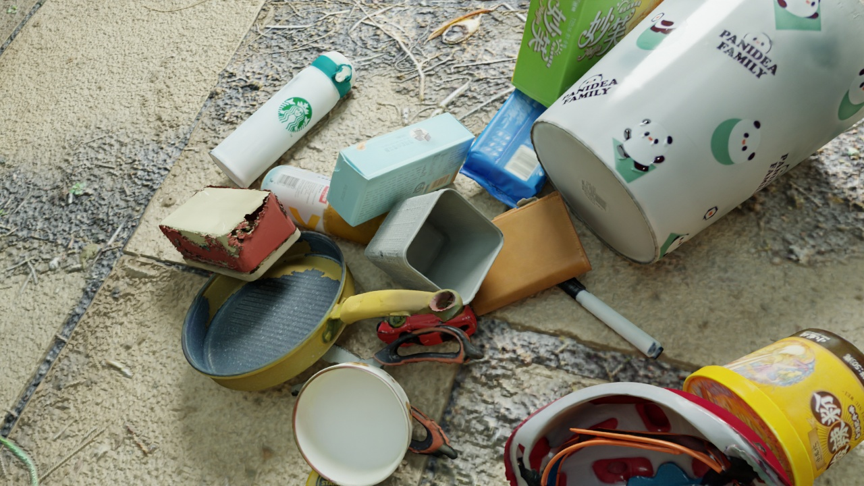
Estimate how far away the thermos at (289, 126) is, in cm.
84.0
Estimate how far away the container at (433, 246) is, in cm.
64.8
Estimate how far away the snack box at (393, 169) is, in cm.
69.8
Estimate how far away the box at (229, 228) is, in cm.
71.8
